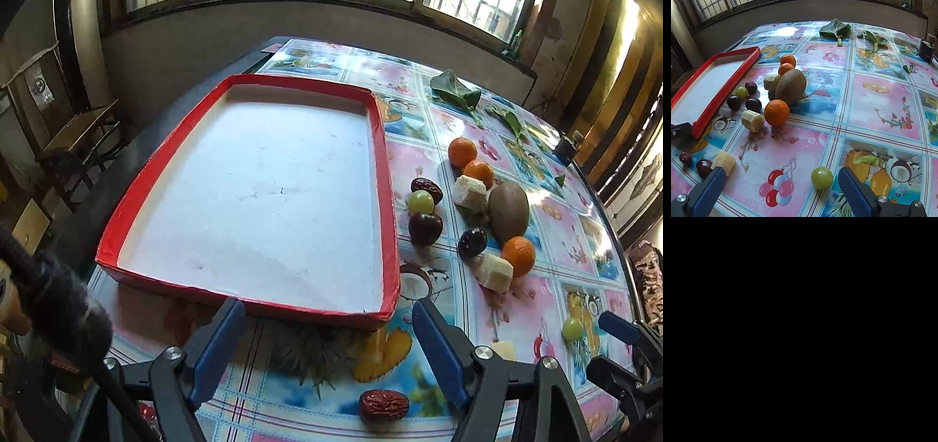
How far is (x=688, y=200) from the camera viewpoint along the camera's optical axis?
0.049m

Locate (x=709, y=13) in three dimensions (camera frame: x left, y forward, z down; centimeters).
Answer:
(120.6, 137.4, -140.5)

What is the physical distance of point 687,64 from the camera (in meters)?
1.308

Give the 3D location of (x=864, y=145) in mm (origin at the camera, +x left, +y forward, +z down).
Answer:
(-76, 167, 43)

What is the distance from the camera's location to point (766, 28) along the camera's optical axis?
0.564m

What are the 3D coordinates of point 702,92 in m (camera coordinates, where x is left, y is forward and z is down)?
(0.253, 0.300, -0.050)

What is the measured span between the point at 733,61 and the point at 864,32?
0.428 meters

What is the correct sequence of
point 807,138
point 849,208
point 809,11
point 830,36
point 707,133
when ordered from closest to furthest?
point 849,208, point 807,138, point 707,133, point 830,36, point 809,11

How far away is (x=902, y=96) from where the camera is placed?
0.718ft

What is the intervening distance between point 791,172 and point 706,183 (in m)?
0.100

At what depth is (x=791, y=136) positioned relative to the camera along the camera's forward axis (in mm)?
187

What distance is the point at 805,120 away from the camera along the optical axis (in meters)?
0.203

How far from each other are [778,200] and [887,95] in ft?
0.758

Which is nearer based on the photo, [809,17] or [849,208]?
[849,208]

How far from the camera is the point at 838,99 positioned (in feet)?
0.740

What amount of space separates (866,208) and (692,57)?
2070 millimetres

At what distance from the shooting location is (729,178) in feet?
0.491

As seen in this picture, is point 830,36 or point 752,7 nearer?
point 830,36

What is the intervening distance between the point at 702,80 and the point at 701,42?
1751mm

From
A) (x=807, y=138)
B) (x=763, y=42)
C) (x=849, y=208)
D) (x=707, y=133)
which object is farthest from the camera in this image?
(x=763, y=42)

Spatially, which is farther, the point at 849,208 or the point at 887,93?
the point at 887,93

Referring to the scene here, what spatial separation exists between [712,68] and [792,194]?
44.7cm

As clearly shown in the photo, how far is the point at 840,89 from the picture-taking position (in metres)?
0.241
